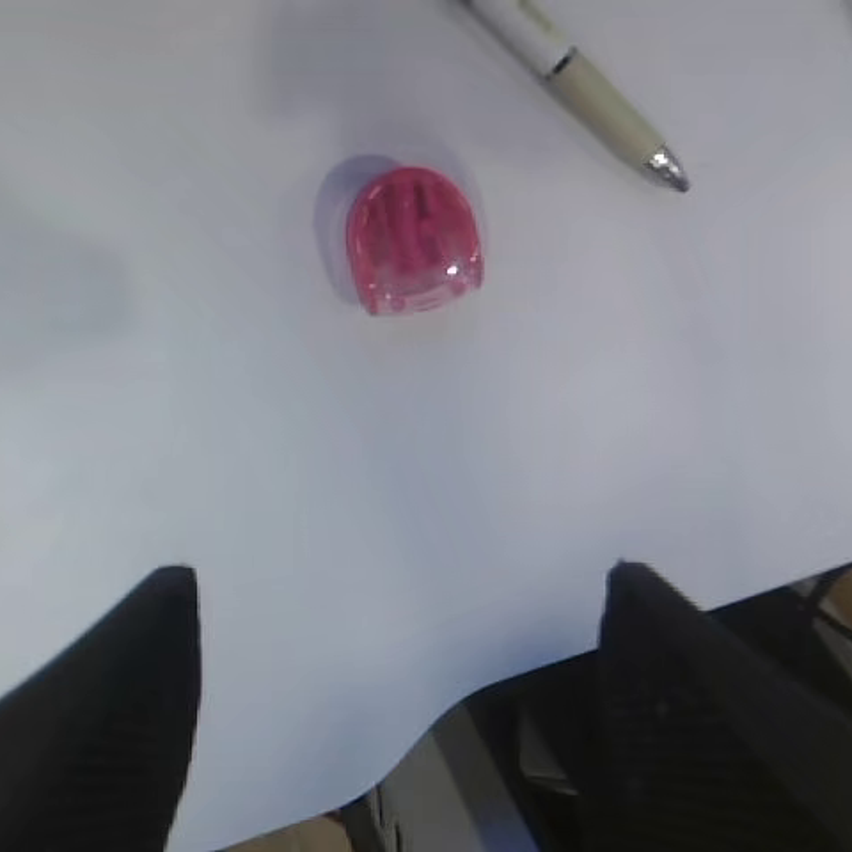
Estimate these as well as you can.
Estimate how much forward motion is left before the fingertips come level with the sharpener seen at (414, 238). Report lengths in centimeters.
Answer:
14.4
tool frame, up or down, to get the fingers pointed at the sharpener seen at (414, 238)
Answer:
up
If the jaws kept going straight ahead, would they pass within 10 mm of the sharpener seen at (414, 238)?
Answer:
no
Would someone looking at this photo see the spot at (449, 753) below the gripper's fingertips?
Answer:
yes
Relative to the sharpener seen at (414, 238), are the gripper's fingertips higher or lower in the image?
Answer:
lower
